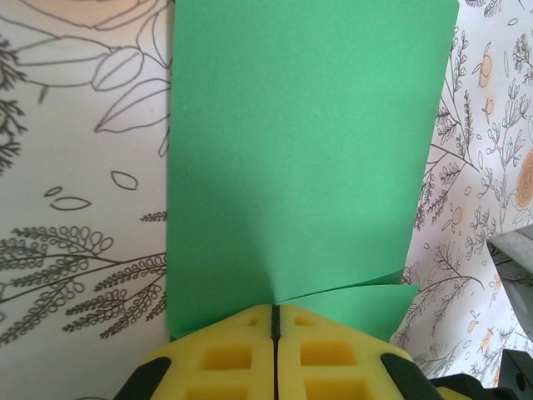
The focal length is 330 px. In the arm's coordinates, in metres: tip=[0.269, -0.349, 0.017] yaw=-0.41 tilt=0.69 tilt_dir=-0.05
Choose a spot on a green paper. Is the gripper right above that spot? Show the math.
Green paper: at (304, 104)
Going straight down, the gripper lands at: (270, 316)
Gap right in the picture ≈ 0.009 m
Gap up in the picture ≈ 0.060 m
Picture right, in the arm's axes = (cos(yaw), sin(yaw)) = (cos(-0.41), sin(-0.41)) = (0.917, -0.399)
Picture up, in the arm's axes = (-sin(yaw), cos(yaw)) = (0.399, 0.917)
Move = gap right × picture right + gap up × picture up = 0.009 × (0.917, -0.399) + 0.060 × (0.399, 0.917) = (0.032, 0.051) m
Target = tip + move = (0.269, -0.349) + (0.032, 0.051) = (0.301, -0.298) m
Length of the move = √(0.032² + 0.051²) = 0.060 m
Lined up (within 0.02 m)? 0.060 ≥ 0.02, so no
